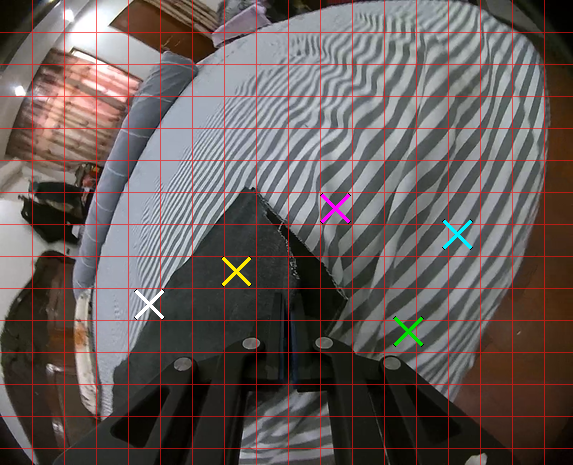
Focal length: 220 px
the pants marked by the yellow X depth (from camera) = 16.1 centimeters
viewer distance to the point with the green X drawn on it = 8.2 centimeters
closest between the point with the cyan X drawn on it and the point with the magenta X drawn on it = The point with the cyan X drawn on it
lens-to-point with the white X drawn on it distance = 25.3 centimeters
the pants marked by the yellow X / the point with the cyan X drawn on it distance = 14.4 centimeters
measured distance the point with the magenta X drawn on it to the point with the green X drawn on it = 7.9 centimeters
